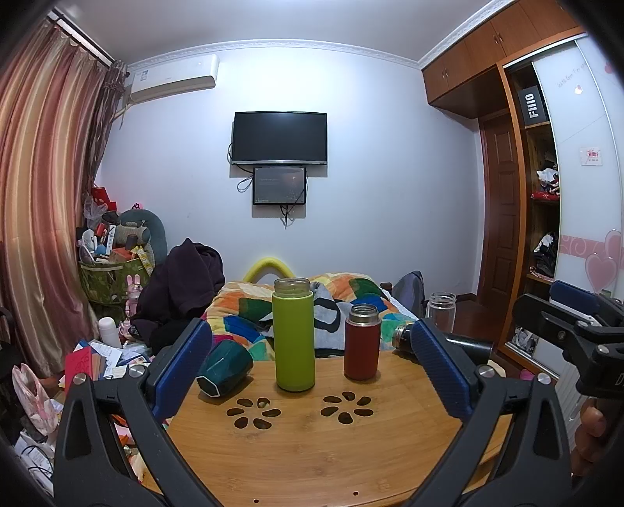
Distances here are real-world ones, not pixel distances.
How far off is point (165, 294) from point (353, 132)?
177.5 centimetres

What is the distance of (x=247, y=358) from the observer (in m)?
0.349

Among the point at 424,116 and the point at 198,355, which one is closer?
the point at 198,355

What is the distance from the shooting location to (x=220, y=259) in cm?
114.1

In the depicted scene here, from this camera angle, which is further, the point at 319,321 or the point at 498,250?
the point at 498,250

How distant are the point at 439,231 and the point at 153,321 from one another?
2.292 meters

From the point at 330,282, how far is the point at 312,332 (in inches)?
31.60

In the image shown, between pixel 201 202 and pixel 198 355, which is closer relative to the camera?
pixel 198 355

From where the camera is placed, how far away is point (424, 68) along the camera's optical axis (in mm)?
1724

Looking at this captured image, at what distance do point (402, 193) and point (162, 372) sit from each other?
211.6cm

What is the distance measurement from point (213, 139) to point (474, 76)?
215.5 cm

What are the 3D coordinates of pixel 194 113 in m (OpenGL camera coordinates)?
(-0.970, 1.143, -1.567)

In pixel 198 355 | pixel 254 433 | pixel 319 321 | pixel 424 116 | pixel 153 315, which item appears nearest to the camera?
pixel 198 355

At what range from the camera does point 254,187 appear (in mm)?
1695

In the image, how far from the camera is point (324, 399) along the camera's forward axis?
31.2cm

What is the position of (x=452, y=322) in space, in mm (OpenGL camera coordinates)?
(303, -152, -436)

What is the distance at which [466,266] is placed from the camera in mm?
2159

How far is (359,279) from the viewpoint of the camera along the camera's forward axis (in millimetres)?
1113

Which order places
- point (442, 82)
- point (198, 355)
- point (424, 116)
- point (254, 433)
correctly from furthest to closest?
point (424, 116) → point (442, 82) → point (254, 433) → point (198, 355)

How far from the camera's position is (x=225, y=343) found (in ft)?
1.164

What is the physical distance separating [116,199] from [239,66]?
1.574 m

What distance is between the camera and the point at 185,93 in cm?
151.6

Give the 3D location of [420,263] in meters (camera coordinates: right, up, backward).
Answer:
(1.002, -0.106, -2.056)
